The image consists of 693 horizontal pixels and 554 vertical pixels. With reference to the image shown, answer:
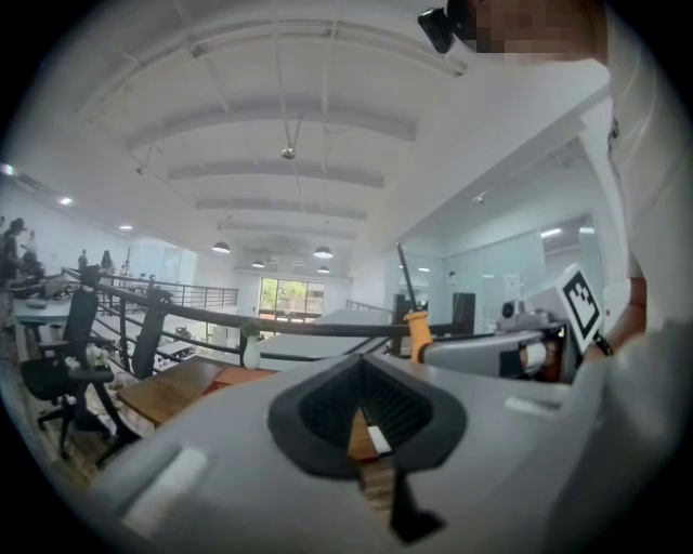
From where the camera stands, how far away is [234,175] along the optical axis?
305.3 centimetres

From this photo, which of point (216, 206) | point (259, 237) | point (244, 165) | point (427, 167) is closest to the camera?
point (427, 167)

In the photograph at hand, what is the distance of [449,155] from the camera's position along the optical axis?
4.361ft

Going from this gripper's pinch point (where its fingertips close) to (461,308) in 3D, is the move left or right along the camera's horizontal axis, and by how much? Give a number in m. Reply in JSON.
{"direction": "right", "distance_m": 0.932}

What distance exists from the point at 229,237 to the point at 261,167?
4369mm

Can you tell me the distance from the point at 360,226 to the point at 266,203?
10.491 ft

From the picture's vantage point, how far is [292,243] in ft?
22.474

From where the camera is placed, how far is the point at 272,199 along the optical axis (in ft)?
14.149

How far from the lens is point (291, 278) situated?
6.962m

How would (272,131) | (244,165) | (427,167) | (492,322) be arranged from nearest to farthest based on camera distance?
1. (427,167)
2. (272,131)
3. (492,322)
4. (244,165)

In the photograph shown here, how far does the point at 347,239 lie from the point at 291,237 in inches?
95.82

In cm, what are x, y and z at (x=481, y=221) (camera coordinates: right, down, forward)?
(273.3, -116.3, 292.4)

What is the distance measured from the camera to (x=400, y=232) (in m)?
2.536

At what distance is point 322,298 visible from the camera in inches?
277.65

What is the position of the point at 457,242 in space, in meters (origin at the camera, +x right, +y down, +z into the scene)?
(2.580, -0.806, 3.682)

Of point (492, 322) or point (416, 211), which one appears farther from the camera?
point (492, 322)

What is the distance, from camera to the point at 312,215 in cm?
508.2

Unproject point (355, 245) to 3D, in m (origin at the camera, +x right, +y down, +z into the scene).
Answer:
(0.037, -1.188, 6.414)

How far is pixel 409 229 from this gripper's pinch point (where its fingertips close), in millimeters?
2399

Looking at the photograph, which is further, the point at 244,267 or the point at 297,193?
the point at 244,267

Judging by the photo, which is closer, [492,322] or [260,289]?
[492,322]

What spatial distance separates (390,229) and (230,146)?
144.96 inches

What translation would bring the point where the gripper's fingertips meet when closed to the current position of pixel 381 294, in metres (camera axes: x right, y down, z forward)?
(0.642, 0.432, 3.786)

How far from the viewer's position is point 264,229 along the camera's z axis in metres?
5.666

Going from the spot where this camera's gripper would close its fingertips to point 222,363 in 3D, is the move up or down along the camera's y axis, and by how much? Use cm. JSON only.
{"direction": "down", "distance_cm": 48.7}

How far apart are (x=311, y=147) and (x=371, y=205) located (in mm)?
2451

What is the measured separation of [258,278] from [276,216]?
11.435 ft
